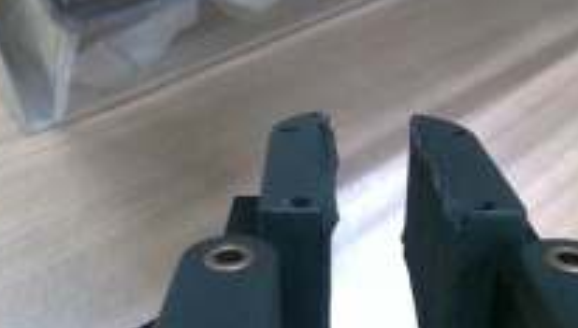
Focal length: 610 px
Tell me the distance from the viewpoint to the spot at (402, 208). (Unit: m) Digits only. 0.193
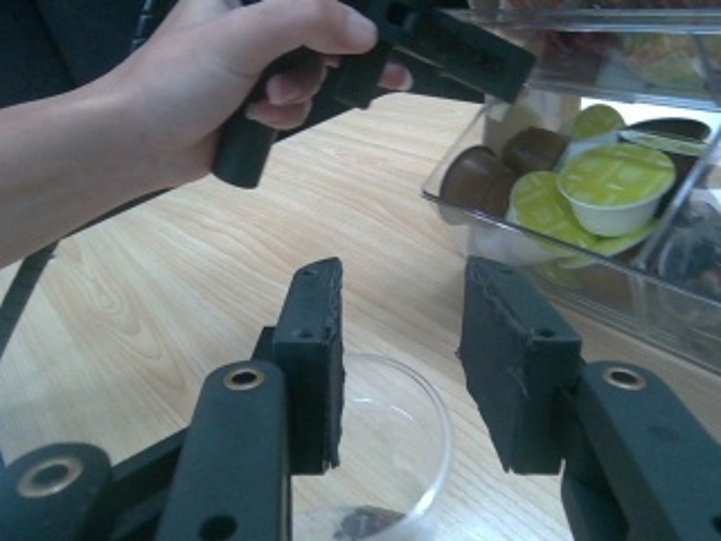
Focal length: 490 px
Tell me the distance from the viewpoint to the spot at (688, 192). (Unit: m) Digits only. 0.227
